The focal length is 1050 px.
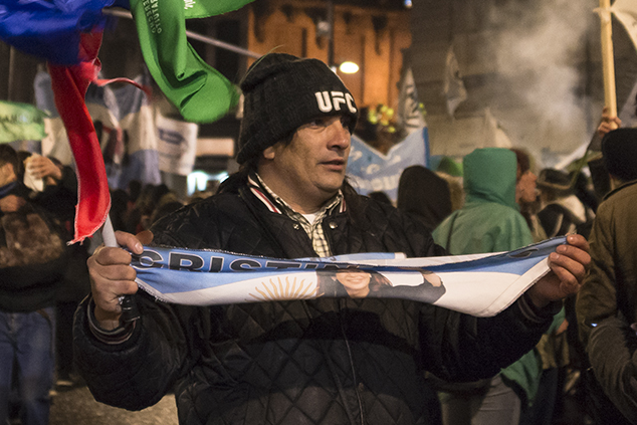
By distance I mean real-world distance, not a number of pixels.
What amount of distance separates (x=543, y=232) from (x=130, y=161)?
808cm

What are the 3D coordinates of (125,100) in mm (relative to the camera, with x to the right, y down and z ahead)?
(-2660, -1541, 14443)

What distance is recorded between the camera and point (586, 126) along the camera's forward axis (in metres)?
22.1

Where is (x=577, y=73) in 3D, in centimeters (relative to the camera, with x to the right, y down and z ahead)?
(548, -293, 2192)

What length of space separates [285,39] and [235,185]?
33922 mm

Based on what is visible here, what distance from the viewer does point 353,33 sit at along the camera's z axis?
1493 inches

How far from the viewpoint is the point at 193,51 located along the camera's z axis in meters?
3.22

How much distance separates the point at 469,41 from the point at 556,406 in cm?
1680

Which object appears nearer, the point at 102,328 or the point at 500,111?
the point at 102,328

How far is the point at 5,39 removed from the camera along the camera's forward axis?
10.1ft

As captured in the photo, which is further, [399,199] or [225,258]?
[399,199]

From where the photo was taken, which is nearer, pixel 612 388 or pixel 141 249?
pixel 141 249

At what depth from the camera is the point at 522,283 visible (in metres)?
2.55

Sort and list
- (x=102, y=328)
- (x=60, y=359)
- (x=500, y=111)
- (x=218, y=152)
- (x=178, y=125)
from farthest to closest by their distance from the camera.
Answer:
(x=218, y=152)
(x=500, y=111)
(x=178, y=125)
(x=60, y=359)
(x=102, y=328)

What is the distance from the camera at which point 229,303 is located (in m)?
2.50

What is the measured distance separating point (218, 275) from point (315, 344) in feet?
0.98

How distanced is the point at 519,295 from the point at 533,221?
5468 millimetres

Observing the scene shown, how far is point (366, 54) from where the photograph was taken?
38257 millimetres

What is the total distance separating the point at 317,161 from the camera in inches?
107

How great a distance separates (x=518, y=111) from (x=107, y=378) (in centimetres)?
2153

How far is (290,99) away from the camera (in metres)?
2.74

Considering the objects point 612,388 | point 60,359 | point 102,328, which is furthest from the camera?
point 60,359

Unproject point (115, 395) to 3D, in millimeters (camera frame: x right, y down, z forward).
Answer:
(-459, 409, 2442)
